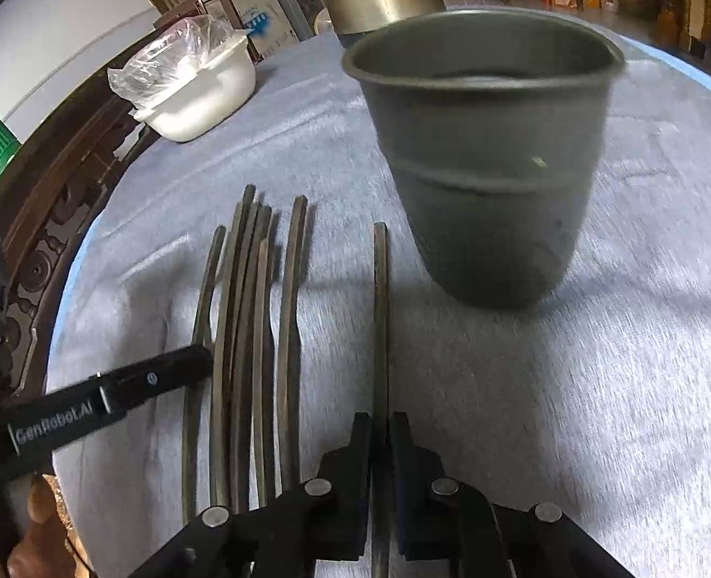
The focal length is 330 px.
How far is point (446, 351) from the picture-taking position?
12.9cm

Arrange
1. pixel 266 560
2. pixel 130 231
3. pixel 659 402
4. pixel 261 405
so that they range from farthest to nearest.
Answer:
pixel 130 231, pixel 261 405, pixel 659 402, pixel 266 560

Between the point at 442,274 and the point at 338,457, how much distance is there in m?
0.08

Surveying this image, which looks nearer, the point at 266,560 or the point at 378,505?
the point at 266,560

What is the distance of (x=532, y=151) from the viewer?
0.06 m

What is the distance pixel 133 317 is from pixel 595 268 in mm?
304

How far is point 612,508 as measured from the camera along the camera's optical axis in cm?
7.4

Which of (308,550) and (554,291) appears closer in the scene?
(308,550)

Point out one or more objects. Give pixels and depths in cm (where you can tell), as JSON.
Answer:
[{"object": "dark metal utensil cup", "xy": [486, 167], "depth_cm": 7.2}, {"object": "carved wooden chair", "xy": [57, 211]}]

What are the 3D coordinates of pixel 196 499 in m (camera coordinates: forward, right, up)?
(0.132, -0.084, -0.103)

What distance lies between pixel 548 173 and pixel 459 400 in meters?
0.09

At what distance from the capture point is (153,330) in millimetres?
204

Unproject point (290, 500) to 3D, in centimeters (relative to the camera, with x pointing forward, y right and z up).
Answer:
(7.0, -1.7, -5.1)

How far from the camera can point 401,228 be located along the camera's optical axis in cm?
17.0

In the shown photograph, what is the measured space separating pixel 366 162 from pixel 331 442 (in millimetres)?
169

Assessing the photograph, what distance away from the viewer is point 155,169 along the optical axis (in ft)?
1.25

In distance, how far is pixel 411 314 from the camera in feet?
0.47

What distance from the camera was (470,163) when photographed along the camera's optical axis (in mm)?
73
